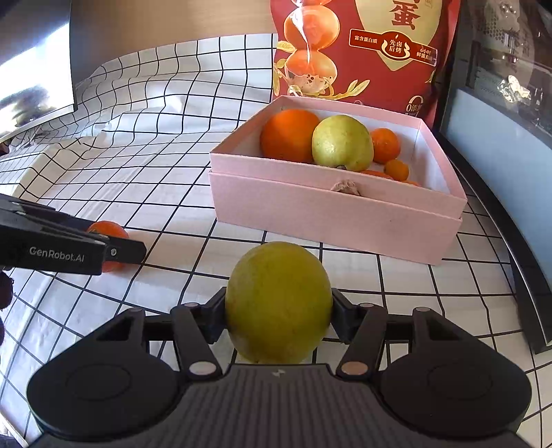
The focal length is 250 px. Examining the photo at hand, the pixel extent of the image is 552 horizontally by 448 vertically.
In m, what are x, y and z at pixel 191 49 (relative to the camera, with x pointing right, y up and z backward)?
(-0.165, 0.348, -0.380)

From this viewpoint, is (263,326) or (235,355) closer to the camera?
(263,326)

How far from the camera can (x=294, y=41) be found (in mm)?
295

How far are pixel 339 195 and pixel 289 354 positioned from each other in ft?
0.38

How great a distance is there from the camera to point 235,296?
0.356 ft

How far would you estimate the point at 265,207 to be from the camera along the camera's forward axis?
20.5cm

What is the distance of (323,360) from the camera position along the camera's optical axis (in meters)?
0.14

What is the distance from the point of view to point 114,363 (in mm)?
50

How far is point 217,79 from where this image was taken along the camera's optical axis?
41.0cm

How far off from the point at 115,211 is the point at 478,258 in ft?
1.27

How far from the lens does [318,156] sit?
23.1 centimetres

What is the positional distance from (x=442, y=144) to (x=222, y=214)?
33.7cm

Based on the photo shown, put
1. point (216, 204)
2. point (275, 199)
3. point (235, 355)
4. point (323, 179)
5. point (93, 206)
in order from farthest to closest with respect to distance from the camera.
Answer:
point (93, 206) → point (216, 204) → point (275, 199) → point (323, 179) → point (235, 355)

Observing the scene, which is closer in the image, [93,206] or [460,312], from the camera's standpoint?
[460,312]

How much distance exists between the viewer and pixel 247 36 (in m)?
0.35

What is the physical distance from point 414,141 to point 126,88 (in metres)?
0.53

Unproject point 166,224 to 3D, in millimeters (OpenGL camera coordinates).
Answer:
(-108, 7, -232)

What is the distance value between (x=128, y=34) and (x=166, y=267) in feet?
1.74

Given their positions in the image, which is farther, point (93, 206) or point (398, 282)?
point (93, 206)

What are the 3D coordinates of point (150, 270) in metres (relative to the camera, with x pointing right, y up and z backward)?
(-0.104, -0.032, -0.190)

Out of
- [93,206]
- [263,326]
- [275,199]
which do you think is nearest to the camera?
[263,326]

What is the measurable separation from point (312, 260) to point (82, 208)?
0.30m

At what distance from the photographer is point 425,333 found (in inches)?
2.64
